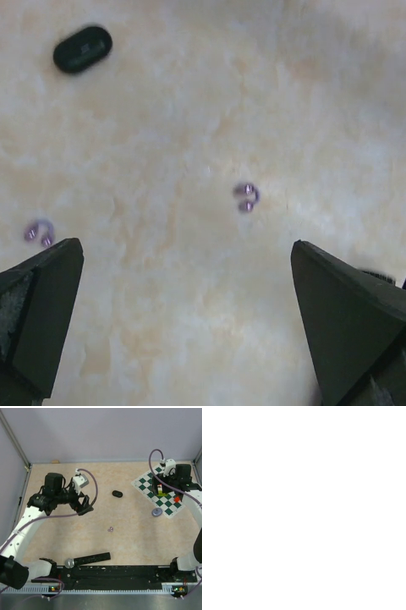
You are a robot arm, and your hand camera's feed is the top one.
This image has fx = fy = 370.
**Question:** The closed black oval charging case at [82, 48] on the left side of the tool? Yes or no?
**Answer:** Yes

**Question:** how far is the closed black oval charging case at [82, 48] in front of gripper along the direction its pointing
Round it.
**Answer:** 29 cm

